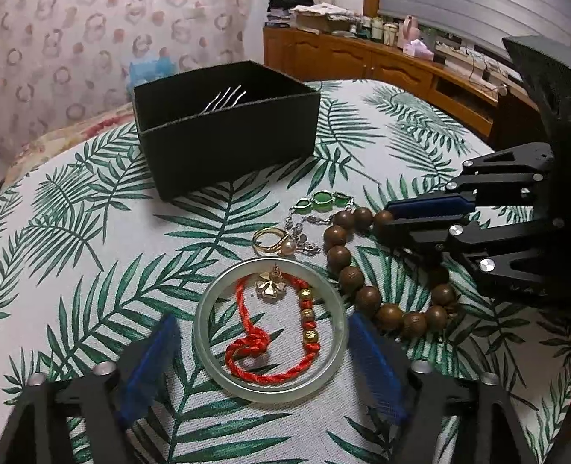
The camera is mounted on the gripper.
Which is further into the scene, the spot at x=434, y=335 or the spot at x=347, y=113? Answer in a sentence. Of the spot at x=434, y=335 and the spot at x=347, y=113, the more distant from the viewpoint is the spot at x=347, y=113.
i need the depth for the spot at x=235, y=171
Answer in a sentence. The z-distance from the camera to the spot at x=235, y=171 is 0.183 m.
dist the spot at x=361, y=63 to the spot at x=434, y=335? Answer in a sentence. The real-world distance between the spot at x=361, y=63 and the spot at x=434, y=335 is approximately 1.567 m.
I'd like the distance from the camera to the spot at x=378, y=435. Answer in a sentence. The photo places the spot at x=378, y=435 at a depth of 0.084 m.
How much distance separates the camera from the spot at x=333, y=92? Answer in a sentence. From the lens, the spot at x=333, y=92 is about 0.322 m away.
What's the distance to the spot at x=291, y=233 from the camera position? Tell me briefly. The depth of the spot at x=291, y=233 is 0.156 m.
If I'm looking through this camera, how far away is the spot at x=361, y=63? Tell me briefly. The depth at the spot at x=361, y=63 is 1.241 m.
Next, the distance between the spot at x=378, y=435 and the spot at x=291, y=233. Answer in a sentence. Measured in 3D, the distance from the spot at x=378, y=435 to the spot at x=291, y=233 is 0.120 m.
